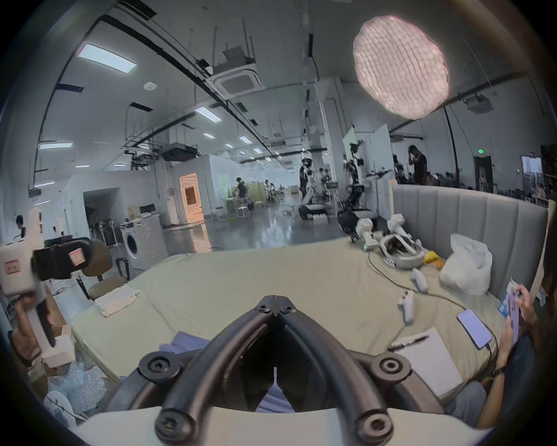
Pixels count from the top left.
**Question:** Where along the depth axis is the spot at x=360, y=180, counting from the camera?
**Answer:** It's roughly 247.1 cm from the lens.

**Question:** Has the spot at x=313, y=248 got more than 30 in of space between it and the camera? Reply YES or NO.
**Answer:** YES

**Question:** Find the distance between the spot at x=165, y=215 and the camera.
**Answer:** Depth: 654.1 cm.

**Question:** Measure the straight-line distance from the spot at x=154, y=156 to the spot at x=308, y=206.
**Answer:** About 693.8 cm, straight-line.

